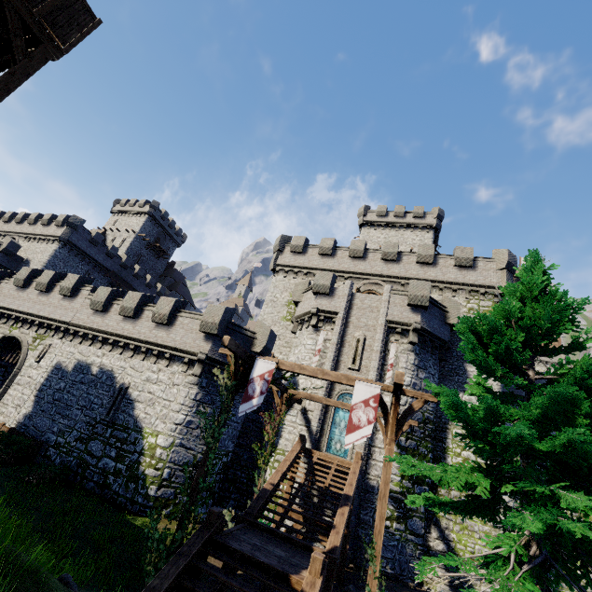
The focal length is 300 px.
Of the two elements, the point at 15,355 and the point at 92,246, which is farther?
the point at 92,246

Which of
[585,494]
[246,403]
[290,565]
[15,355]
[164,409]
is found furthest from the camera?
[15,355]

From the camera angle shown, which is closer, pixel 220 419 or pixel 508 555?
pixel 508 555

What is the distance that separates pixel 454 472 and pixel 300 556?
18.5 ft

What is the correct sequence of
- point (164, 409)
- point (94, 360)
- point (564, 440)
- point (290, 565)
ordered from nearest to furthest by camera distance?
point (564, 440) → point (290, 565) → point (164, 409) → point (94, 360)

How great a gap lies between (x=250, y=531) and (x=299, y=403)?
9945mm

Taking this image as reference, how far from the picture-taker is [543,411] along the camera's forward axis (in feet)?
20.0

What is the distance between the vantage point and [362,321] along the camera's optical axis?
2160cm

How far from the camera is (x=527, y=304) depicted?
762 centimetres

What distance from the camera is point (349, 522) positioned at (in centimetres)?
1349

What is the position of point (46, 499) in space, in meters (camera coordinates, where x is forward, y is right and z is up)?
(13.53, -11.31, -9.20)

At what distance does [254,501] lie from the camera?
1116 cm

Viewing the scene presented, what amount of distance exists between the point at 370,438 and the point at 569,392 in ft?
46.6

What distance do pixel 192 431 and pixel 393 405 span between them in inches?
505

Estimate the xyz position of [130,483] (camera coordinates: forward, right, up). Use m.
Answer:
(15.98, -8.87, -10.03)

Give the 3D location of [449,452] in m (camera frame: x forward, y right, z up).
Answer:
(19.35, 10.01, -10.18)

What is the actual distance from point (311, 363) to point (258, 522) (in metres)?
11.5

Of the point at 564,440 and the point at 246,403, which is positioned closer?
the point at 564,440

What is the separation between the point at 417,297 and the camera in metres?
20.4

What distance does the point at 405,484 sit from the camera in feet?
55.0

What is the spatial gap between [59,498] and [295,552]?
1235 centimetres

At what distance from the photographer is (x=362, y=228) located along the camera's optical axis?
145ft

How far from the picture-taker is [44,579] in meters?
4.65
